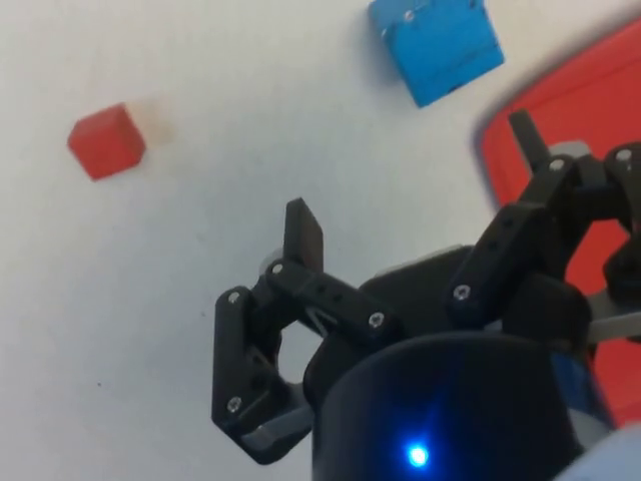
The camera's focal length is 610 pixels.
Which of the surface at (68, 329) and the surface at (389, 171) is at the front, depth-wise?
surface at (389, 171)

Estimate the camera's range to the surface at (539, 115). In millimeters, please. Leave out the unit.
383

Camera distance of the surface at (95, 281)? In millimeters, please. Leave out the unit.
437

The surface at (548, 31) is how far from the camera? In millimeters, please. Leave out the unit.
355

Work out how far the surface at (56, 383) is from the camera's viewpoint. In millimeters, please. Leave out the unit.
495

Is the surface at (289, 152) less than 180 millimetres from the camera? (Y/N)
N

